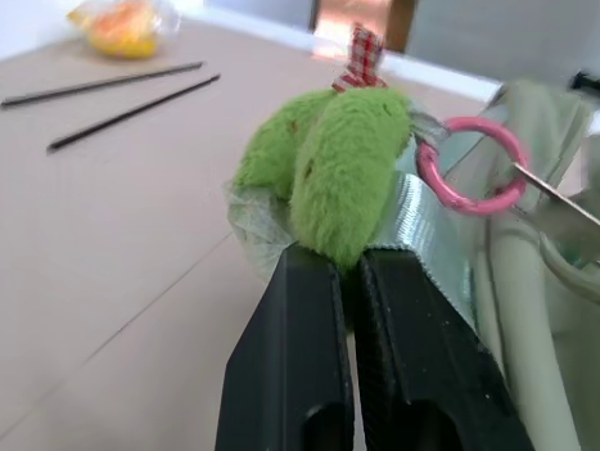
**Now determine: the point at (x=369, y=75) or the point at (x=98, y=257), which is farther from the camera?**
The point at (x=98, y=257)

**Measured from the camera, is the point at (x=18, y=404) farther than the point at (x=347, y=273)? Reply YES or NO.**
YES

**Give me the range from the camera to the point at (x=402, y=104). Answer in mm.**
94 mm

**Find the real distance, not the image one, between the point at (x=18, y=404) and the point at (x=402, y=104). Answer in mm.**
232 mm

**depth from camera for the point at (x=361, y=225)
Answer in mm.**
80 mm

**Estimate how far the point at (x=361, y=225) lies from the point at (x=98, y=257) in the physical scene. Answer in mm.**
277 mm

